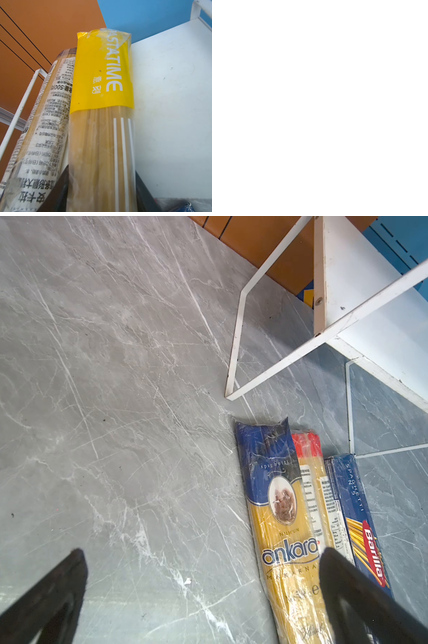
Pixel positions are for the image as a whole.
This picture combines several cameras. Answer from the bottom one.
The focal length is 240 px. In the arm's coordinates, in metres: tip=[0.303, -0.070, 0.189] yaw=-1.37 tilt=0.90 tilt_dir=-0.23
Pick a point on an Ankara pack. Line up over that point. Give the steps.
Ankara pack: pixel (281, 512)
Spot straight below the gripper: (118, 533)
Gap right in the picture ≈ 0.187 m
Gap up in the picture ≈ 0.019 m
Picture right, in the arm's axes = (cos(yaw), sin(yaw)) = (cos(-1.37), sin(-1.37)) = (0.199, -0.980)
Picture up, in the arm's axes = (-sin(yaw), cos(yaw)) = (0.980, 0.199)
Move = gap right × picture right + gap up × picture up = 0.187 × (0.199, -0.980) + 0.019 × (0.980, 0.199) = (0.056, -0.179) m
Goal = tip + move = (0.303, -0.070) + (0.056, -0.179) = (0.359, -0.249) m
Length of the move = √(0.056² + (-0.179)²) = 0.188 m
Lined up already (within 0.02 m)? 0.188 ≥ 0.02, so no
